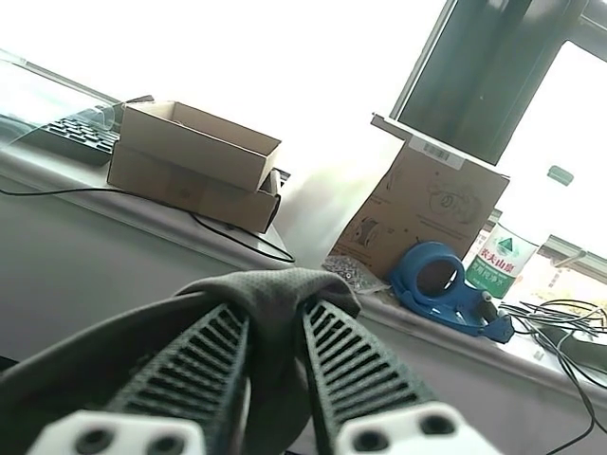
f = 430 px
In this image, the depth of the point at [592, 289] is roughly 102.0 centimetres.
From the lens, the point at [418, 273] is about 59.0 centimetres away.
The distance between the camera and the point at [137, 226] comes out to 52.3 centimetres.
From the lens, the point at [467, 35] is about 73.3 centimetres away.
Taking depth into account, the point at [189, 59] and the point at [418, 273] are 60.6 centimetres apart.
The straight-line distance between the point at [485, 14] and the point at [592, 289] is 70.2 centimetres.
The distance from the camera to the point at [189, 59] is 85.3 centimetres.
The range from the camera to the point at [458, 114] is 75.0 centimetres.
